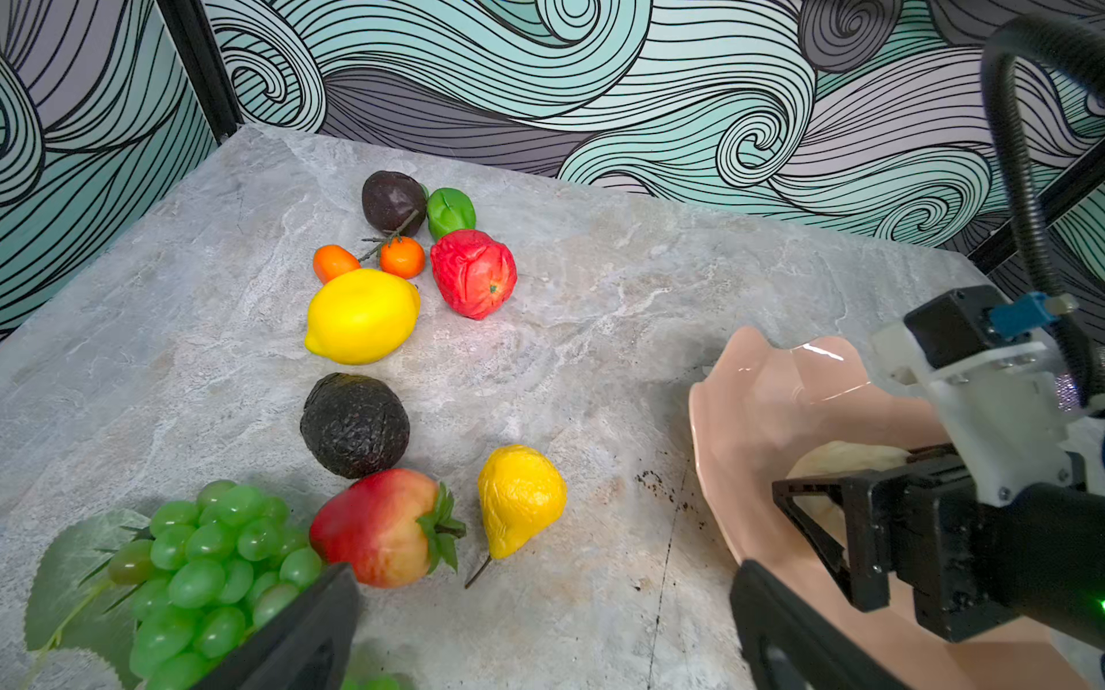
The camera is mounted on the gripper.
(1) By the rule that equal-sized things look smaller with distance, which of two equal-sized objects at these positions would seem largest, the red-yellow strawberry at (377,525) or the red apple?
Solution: the red-yellow strawberry
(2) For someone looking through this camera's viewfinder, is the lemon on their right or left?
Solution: left
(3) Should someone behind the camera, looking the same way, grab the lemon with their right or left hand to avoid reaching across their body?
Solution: left
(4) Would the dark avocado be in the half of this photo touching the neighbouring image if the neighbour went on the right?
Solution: no
